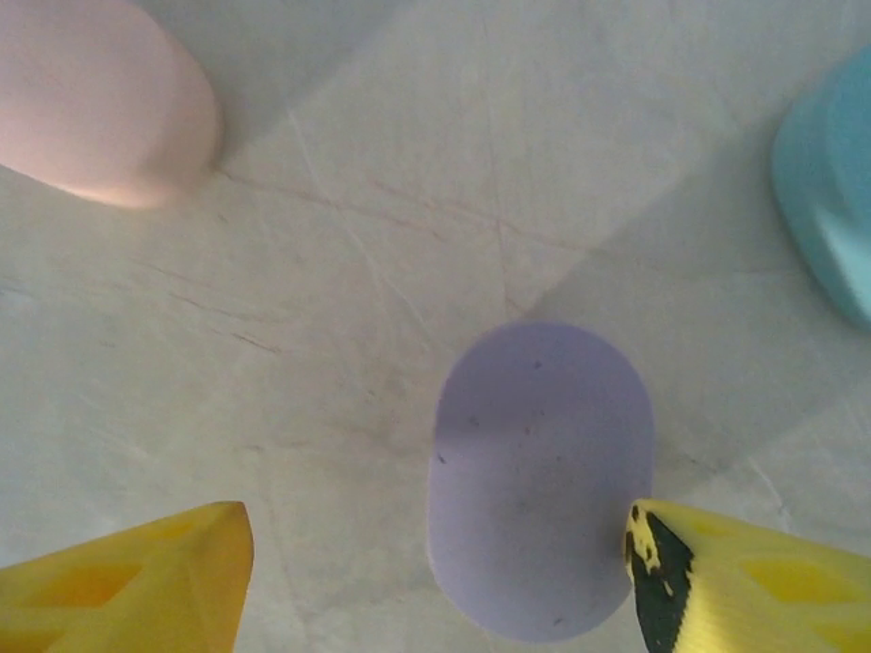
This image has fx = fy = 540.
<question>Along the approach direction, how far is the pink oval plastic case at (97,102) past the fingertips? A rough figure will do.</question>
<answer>4 centimetres.</answer>
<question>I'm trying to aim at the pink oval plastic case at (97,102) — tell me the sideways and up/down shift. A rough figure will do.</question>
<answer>Left: 7 centimetres, up: 7 centimetres.</answer>
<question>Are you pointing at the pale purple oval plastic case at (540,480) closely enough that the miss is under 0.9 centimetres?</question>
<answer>No.</answer>
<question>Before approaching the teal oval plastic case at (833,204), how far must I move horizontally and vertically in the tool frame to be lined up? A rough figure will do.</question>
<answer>Right: 7 centimetres, up: 5 centimetres.</answer>
